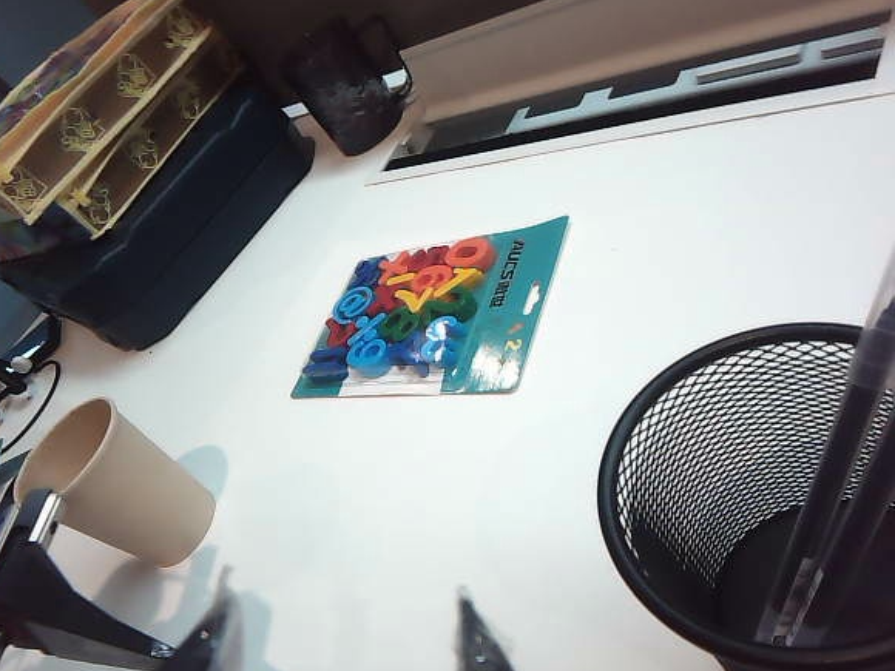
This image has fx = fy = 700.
**Looking down from my wrist, is the paper cup seen at (128, 494) off to my left? Return a boolean.**
True

**How far left or right should I steer the arm to line up with the pen container seen at (712, 455)?**
10.1 centimetres right.

**What's the straight-line gap from fingertip to the toy card seen at (434, 320)?**
Approximately 33.5 centimetres.

**Measured only along the gripper's pointing direction, how far away from the fingertips is the paper cup seen at (128, 494)?**
Approximately 22.2 centimetres.

